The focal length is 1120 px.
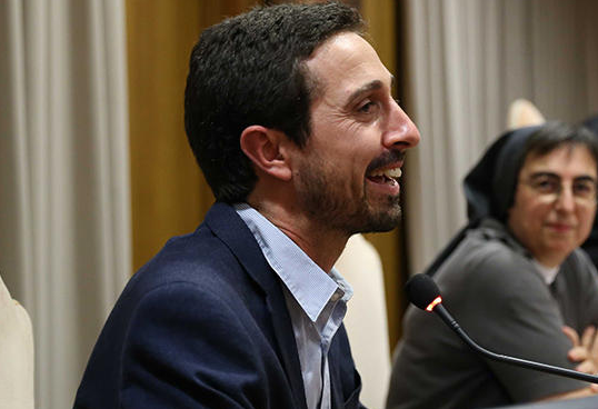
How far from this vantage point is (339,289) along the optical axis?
1308 mm

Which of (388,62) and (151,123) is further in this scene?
(388,62)

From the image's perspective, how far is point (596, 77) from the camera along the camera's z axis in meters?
6.61

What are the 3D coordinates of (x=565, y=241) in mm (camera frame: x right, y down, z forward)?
(558, 78, 2328)

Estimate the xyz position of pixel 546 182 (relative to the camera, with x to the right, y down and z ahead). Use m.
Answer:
(0.52, -0.05, 2.33)

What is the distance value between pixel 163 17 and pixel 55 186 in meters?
0.80

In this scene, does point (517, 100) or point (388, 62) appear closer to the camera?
point (388, 62)

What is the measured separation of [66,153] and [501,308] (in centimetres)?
116

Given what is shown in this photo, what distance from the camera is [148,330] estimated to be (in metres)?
1.10

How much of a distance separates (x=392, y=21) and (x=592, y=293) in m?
2.16

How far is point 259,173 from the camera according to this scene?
1324 mm

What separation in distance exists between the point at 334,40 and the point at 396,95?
3205mm

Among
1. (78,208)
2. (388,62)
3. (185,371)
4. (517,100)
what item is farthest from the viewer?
(517,100)

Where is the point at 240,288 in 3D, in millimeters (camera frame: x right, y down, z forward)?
(-62, 90, 1207)

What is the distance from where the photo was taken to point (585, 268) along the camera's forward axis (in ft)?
8.41

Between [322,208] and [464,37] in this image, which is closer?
[322,208]

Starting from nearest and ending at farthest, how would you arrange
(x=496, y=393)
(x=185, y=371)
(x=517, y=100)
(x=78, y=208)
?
(x=185, y=371)
(x=496, y=393)
(x=78, y=208)
(x=517, y=100)

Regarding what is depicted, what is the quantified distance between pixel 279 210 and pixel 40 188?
1.42 m

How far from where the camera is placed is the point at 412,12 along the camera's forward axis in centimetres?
446

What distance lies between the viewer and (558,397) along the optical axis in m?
2.11

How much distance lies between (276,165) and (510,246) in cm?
113

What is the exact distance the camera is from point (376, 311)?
2.40m

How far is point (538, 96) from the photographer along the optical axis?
5.81m
